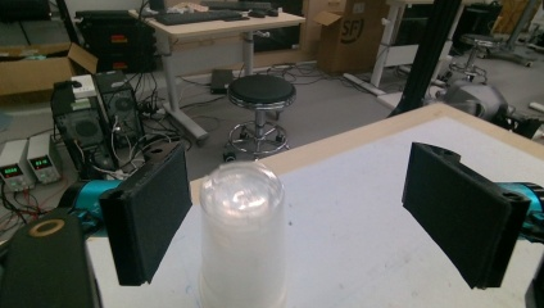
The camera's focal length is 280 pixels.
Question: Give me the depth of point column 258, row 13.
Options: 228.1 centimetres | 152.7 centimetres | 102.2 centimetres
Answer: 152.7 centimetres

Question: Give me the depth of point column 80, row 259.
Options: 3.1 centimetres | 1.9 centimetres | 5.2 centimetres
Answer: 5.2 centimetres

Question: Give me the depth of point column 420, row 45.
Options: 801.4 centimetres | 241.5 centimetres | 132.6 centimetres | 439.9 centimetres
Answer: 132.6 centimetres

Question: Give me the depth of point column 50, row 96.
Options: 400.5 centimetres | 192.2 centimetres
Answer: 192.2 centimetres

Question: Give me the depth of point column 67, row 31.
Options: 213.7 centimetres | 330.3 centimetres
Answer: 213.7 centimetres

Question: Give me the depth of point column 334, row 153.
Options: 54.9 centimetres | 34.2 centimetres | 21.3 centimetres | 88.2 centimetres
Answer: 54.9 centimetres

